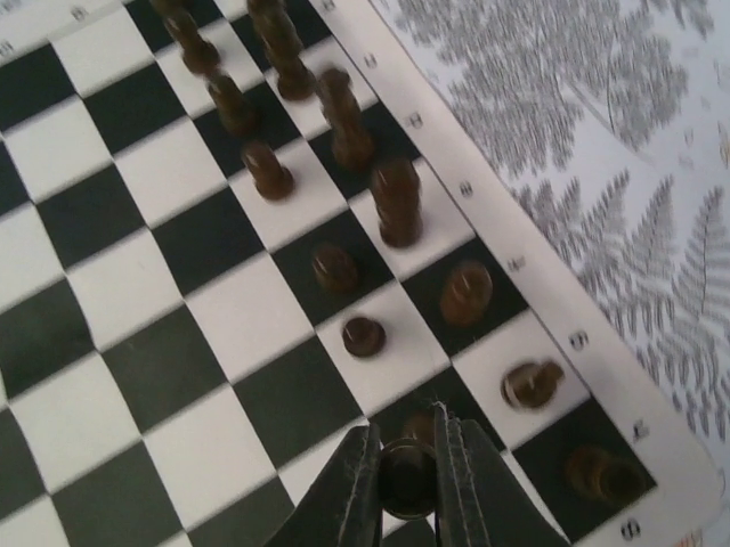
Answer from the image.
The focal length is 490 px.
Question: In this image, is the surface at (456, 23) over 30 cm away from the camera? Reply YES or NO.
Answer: NO

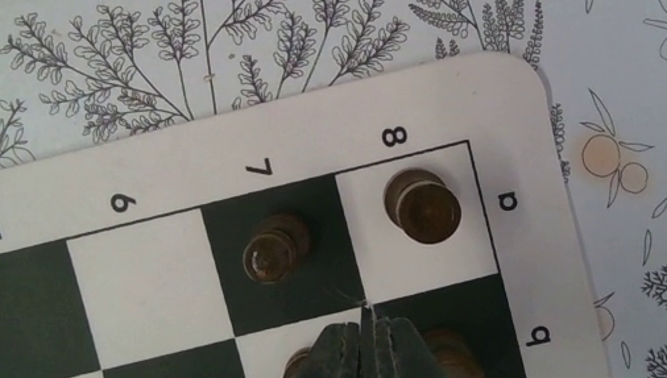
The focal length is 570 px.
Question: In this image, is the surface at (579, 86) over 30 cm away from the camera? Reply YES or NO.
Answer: NO

